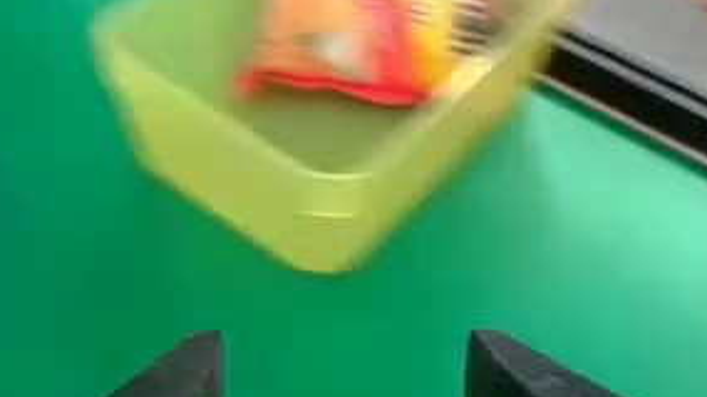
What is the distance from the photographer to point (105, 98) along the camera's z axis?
0.380 metres

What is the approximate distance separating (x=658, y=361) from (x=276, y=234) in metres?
0.152

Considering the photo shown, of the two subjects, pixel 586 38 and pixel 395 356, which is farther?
pixel 586 38

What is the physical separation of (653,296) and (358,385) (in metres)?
0.128

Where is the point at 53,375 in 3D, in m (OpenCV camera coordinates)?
(-0.108, 0.064, 0.280)

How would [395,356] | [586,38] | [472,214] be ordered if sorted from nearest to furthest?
[395,356] → [472,214] → [586,38]

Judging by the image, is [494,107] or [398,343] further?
[494,107]

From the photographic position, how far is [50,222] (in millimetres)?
327

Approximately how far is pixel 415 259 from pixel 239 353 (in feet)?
0.273

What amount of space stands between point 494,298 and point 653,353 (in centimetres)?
6.2

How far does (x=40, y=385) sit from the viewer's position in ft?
0.909

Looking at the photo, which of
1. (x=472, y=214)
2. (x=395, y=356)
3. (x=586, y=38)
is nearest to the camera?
(x=395, y=356)

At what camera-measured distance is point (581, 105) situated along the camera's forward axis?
405 millimetres

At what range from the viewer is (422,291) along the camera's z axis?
12.68 inches

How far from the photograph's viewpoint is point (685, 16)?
6.641 feet

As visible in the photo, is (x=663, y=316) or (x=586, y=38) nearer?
(x=663, y=316)

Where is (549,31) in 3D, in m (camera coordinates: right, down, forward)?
(0.084, -0.072, 0.362)

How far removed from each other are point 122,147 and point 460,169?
15.1cm

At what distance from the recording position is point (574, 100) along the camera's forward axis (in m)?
0.407

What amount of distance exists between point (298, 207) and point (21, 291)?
114 millimetres

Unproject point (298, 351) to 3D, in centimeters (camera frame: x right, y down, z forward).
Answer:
(-2.1, 5.6, 29.8)

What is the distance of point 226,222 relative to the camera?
0.333 metres

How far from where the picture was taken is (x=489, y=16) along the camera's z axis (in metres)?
0.383
